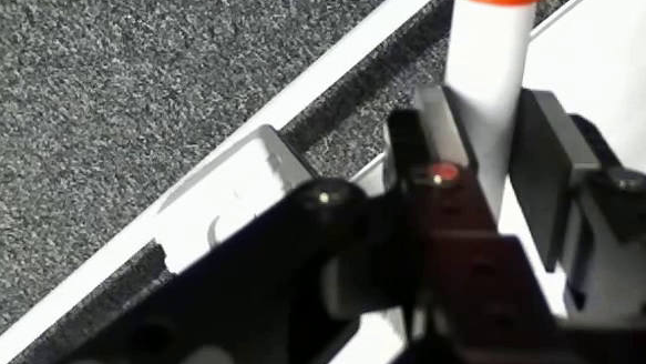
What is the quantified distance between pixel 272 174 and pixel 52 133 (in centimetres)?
83.7

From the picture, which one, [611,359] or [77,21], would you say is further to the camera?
[77,21]

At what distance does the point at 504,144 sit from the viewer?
17.5cm

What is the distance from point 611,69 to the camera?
0.310 meters

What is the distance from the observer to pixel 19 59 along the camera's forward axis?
97.6cm

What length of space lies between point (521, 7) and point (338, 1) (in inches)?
32.59

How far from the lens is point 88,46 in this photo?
3.190ft

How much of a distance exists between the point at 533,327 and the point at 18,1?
97.7 cm

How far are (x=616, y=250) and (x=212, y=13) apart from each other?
0.892 meters

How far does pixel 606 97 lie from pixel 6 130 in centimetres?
89.4

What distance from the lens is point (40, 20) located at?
0.954 meters

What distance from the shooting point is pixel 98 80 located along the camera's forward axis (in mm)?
994

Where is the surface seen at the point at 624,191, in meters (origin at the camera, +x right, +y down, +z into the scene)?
(0.052, 0.001, 0.133)

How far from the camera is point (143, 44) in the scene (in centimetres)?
97.4

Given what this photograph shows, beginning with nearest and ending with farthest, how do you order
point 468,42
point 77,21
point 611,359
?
point 611,359 → point 468,42 → point 77,21

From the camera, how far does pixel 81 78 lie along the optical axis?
99.1 centimetres

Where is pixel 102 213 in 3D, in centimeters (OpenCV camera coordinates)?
(-31.6, 4.4, 108.4)

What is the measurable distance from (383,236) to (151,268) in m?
1.020

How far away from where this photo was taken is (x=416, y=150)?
152 millimetres

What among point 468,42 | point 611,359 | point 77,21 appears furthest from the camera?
point 77,21

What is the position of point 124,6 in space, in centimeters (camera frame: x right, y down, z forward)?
(-25.5, -22.6, 95.0)
